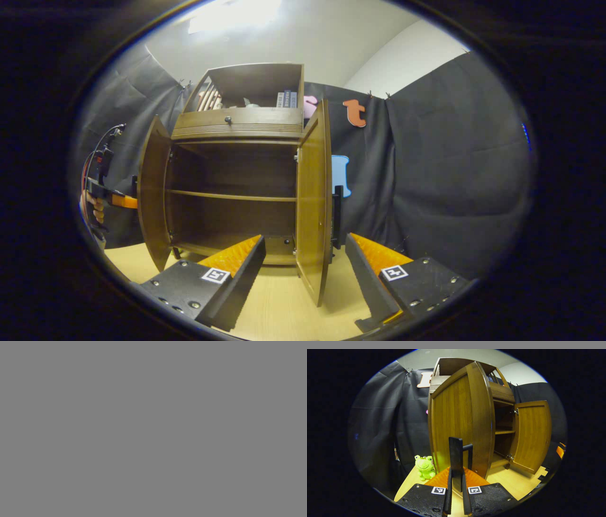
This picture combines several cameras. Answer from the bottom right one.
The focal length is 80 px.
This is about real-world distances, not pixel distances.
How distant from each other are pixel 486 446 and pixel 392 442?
66.6cm

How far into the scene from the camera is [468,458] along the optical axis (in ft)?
0.421

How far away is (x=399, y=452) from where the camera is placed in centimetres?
52.0

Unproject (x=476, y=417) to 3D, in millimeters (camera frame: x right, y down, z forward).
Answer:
(32, -31, 115)

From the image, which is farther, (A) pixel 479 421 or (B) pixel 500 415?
(B) pixel 500 415

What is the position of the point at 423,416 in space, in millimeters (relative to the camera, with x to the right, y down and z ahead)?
(-297, -191, 620)

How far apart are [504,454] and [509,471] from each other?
0.616 feet

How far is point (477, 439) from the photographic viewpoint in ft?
0.382

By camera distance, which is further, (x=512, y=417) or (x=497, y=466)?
(x=497, y=466)

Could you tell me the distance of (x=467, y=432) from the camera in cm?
13.6

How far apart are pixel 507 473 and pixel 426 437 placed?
0.800 metres

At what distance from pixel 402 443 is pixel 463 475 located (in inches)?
26.23

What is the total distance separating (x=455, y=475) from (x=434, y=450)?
8.89 inches

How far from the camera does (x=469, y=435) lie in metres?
0.133

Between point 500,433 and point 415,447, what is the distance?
2.323ft

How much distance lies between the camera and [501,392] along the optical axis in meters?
0.313

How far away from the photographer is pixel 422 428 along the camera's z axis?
63.3 cm

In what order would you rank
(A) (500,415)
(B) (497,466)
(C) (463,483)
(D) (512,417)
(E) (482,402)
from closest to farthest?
(C) (463,483), (E) (482,402), (D) (512,417), (B) (497,466), (A) (500,415)

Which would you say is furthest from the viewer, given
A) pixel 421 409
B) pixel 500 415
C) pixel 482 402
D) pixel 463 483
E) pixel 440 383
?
pixel 421 409

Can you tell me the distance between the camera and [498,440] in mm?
597

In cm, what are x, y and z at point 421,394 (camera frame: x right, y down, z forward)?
(-34.1, -45.1, 57.4)

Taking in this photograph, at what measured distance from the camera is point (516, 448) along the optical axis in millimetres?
373

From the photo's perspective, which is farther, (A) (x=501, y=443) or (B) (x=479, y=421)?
(A) (x=501, y=443)
